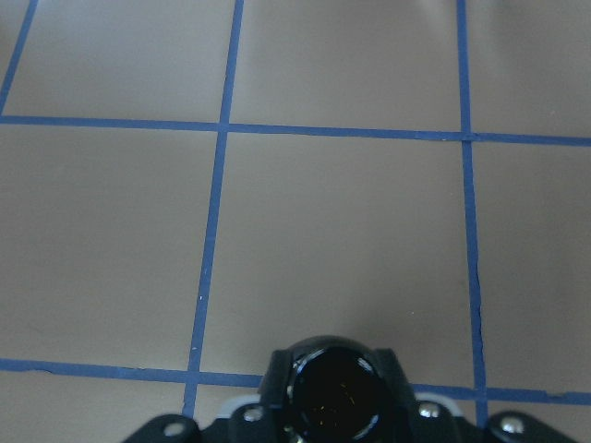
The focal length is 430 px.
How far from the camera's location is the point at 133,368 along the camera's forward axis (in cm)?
36.5

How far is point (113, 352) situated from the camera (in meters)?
0.37

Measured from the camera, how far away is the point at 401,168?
416mm

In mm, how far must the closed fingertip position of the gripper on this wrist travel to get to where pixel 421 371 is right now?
229

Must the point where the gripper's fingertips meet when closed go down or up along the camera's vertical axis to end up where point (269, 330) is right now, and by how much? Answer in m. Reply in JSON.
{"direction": "down", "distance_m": 0.038}

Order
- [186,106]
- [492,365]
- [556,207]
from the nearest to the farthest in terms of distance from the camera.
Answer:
[492,365]
[556,207]
[186,106]

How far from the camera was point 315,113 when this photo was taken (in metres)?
0.44

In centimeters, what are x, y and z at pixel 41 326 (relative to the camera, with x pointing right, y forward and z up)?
(-23.0, 37.8, -9.4)

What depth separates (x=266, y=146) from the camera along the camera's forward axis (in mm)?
427

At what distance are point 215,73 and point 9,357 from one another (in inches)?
13.08

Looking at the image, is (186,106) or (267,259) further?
(186,106)

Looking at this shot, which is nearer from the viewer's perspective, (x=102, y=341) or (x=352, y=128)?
(x=102, y=341)

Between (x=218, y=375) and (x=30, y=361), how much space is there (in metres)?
0.17

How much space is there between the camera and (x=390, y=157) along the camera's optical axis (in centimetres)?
42.1

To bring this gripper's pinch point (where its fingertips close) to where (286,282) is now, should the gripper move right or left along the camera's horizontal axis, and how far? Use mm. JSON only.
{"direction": "left", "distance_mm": 23}

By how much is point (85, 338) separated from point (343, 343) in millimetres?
305

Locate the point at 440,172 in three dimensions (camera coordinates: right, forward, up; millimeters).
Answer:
(137, 414, 47)

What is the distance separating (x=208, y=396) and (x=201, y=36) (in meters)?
0.37

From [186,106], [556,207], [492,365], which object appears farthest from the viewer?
[186,106]

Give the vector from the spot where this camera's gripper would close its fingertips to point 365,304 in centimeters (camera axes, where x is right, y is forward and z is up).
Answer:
(4.6, 21.7, -1.5)

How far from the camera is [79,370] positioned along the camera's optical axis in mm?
365

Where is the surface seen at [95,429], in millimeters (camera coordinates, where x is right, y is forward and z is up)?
(-168, 351, -173)

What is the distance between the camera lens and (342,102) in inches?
17.32

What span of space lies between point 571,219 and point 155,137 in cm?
40.9

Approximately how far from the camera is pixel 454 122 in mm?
430

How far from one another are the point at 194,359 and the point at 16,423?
15.5cm

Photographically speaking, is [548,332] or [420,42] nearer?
[548,332]
